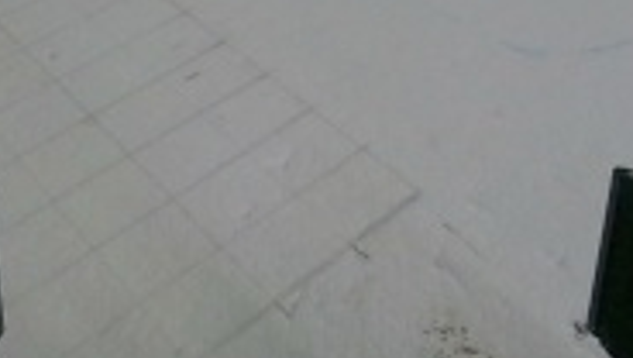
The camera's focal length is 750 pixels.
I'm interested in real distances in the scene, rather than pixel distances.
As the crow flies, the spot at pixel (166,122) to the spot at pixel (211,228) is 3.9cm.
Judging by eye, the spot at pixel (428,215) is 18.6cm from the camera.
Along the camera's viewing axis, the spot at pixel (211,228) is 18.0cm out.
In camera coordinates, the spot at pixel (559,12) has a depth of 23.9cm.
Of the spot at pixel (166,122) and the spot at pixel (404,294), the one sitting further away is the spot at pixel (166,122).
